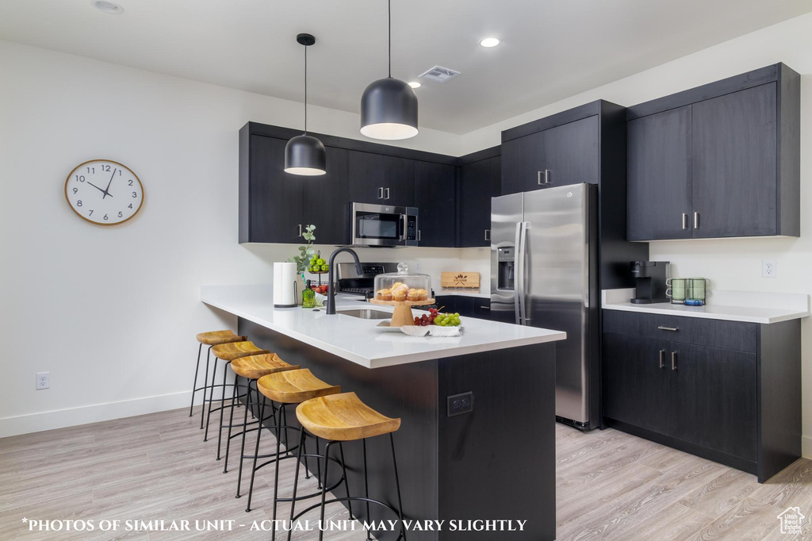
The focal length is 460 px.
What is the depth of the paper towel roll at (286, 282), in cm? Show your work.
Opposite edges: (285, 262), (285, 307)
Physical size ≈ 30.6 cm
Apparent size = 307 - 262 = 45 px
Distance from the camera = focal length × physical size / apparent size = 460 × 30.6 / 45 = 312.8 cm
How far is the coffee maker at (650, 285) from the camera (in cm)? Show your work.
Opposite edges: (649, 261), (649, 303)
Physical size ≈ 30.9 cm
Apparent size = 303 - 261 = 42 px
Distance from the camera = focal length × physical size / apparent size = 460 × 30.9 / 42 = 338.4 cm
